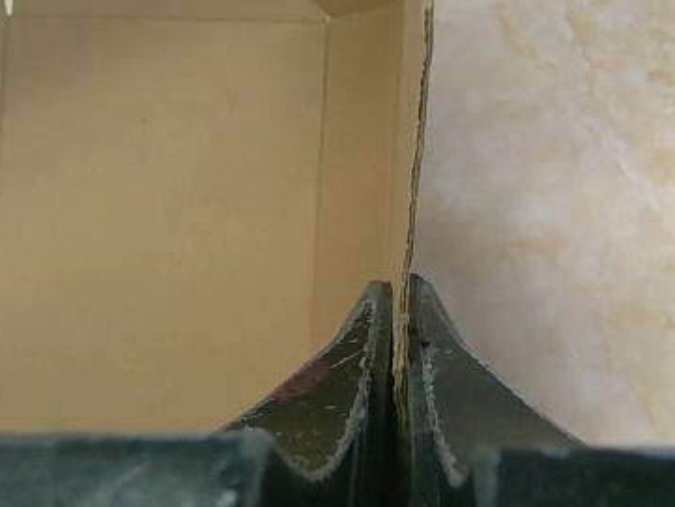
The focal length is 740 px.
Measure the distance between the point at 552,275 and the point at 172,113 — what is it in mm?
244

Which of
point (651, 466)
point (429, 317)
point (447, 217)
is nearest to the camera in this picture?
point (651, 466)

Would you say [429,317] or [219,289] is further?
[219,289]

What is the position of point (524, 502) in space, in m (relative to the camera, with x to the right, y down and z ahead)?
(0.008, 0.011, 0.032)

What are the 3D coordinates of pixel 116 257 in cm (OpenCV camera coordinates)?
(-12.0, 0.1, 41.8)

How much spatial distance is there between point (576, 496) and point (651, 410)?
42.2 centimetres

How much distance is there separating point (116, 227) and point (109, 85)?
8.2 centimetres

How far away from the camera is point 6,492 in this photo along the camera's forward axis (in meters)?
0.04

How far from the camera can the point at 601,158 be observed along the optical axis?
0.47 metres

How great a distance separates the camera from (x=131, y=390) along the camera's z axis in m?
0.41

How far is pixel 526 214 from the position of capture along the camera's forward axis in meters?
0.46

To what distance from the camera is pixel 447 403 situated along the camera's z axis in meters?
0.09

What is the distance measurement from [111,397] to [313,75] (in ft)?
0.66

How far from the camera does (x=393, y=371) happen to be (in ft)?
0.34

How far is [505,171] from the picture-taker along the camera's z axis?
1.557 feet

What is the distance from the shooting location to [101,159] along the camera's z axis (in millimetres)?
426

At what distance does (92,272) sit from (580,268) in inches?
11.27

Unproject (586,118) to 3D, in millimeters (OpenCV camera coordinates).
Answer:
(171, -93, 485)

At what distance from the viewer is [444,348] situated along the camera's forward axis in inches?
4.18

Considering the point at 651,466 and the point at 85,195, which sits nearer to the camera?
the point at 651,466

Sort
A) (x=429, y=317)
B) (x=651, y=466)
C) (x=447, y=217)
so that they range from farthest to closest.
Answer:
(x=447, y=217) > (x=429, y=317) > (x=651, y=466)

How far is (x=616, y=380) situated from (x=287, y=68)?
0.848 feet

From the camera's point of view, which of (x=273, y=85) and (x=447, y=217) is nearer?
(x=273, y=85)
